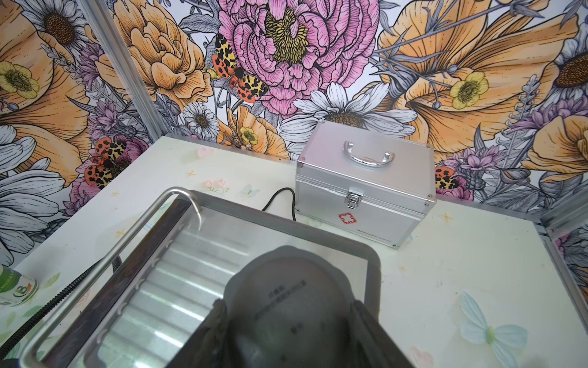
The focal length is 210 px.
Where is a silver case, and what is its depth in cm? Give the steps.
Position in the image: (395, 187)
Endpoints: (297, 167), (435, 202)
Size in pixels = √((435 − 297)² + (202 − 167)²) = 142 px
Actual size ≈ 25.5 cm
Distance = focal length × actual size / size in pixels = 210 × 25.5 / 142 = 37.7 cm
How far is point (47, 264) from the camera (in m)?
0.444
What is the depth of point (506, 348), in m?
0.356
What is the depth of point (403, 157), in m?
0.423
